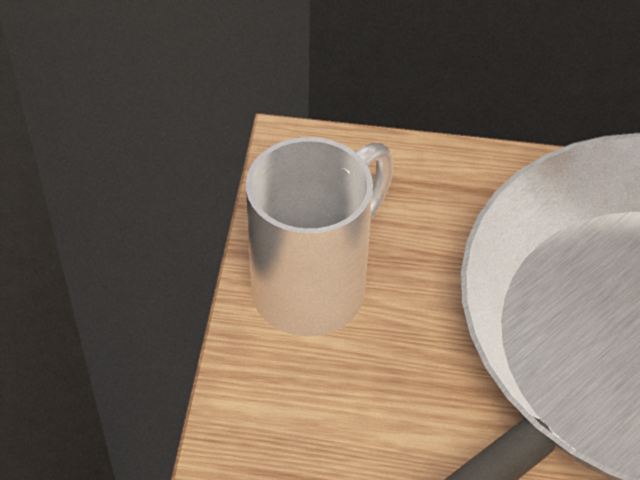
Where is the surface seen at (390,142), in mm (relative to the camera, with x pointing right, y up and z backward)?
(45, 63, -788)

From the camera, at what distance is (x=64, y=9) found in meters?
2.228

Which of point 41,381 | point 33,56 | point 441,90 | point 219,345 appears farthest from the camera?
point 33,56

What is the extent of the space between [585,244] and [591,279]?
0.085ft

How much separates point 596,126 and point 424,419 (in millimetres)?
654

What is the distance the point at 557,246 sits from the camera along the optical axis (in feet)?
2.401

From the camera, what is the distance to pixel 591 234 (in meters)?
0.738

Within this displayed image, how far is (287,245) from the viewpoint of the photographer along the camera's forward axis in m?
0.632

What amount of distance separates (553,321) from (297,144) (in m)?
0.179

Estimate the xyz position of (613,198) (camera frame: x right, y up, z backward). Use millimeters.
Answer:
(178, 25, -744)

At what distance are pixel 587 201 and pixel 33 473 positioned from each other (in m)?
0.498

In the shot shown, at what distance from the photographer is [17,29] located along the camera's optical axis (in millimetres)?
2193

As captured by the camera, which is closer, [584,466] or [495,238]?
[584,466]

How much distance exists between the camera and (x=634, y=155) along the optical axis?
736 millimetres

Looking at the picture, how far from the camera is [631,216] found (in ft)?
2.451

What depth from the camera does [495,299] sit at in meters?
0.696

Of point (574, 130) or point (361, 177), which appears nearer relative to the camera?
point (361, 177)

